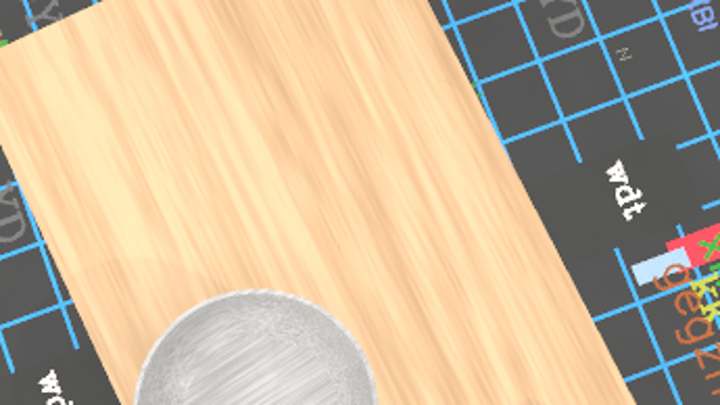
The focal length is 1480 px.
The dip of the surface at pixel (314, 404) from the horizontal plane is 0 degrees.
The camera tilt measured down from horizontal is 75 degrees.
